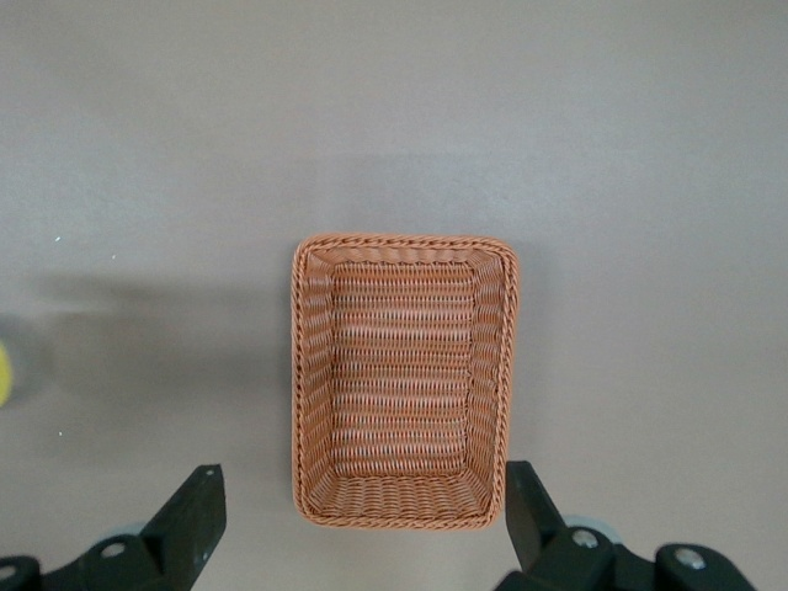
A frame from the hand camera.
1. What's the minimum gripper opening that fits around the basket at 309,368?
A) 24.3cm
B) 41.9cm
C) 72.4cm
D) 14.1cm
A)
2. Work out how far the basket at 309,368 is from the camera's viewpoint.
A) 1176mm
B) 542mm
B)
